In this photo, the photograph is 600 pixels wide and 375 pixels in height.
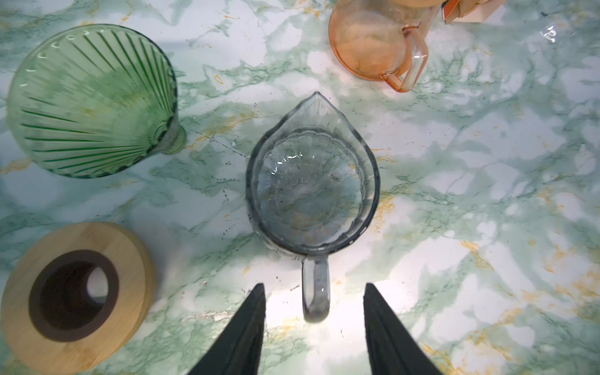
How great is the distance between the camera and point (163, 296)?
7.35 inches

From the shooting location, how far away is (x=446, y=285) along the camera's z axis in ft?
0.691

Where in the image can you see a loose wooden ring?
(77,292)

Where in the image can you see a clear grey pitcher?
(311, 192)

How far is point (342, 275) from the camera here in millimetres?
203

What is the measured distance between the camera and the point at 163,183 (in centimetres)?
20.2

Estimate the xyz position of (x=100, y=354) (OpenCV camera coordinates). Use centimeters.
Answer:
(-15.5, 12.3, 15.4)

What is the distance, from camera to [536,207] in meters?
0.233

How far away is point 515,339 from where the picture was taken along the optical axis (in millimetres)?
208

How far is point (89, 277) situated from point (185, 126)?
14.8 cm

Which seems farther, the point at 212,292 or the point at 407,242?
the point at 407,242

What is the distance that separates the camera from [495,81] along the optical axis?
0.839 feet

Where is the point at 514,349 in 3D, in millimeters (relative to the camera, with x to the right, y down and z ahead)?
(196, 163, 206)

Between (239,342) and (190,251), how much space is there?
160mm

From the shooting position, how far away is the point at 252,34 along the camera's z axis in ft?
0.775

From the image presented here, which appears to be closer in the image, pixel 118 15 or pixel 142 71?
pixel 142 71

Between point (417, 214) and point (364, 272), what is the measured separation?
0.078 meters

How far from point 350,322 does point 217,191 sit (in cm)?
17.2

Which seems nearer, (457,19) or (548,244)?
(548,244)
